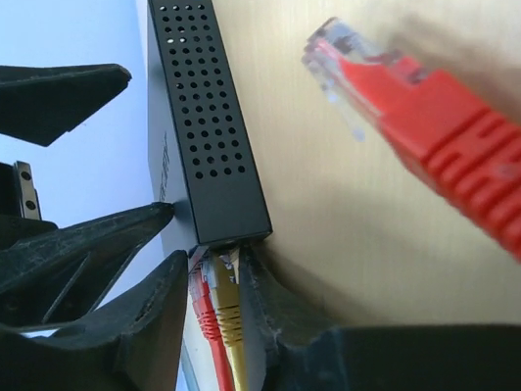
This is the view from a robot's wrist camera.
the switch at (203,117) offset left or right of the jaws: left 0.3 cm
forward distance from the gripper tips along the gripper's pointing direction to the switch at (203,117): 3.2 cm
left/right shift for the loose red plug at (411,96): right 2.7 cm
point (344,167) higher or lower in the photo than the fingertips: higher
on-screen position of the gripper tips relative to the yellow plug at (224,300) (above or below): above
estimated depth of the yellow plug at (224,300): 14.9 cm
